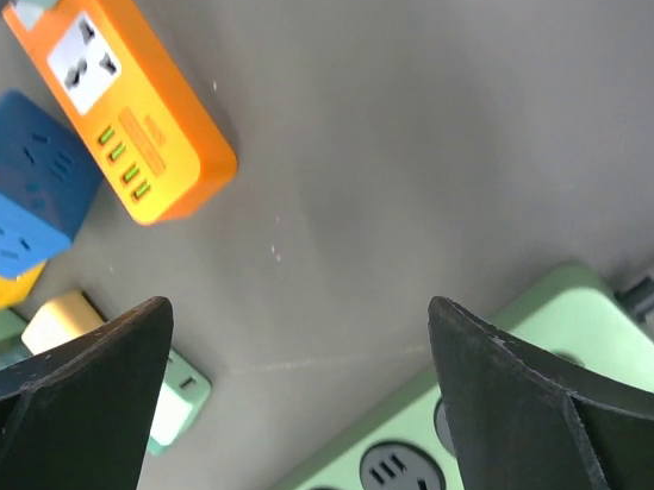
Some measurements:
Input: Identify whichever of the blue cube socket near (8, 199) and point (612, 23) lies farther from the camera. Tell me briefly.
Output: Looks like the blue cube socket near (8, 199).
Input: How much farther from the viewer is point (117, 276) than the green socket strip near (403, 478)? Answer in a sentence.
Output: Point (117, 276) sits 7.3 centimeters further back.
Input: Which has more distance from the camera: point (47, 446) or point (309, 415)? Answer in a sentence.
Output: That would be point (309, 415).
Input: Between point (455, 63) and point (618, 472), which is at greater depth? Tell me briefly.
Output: Point (455, 63), by depth.
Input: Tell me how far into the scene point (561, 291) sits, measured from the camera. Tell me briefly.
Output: Around 16.6 centimeters.
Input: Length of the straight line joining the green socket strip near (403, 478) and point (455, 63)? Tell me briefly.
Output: roughly 17.2 centimeters
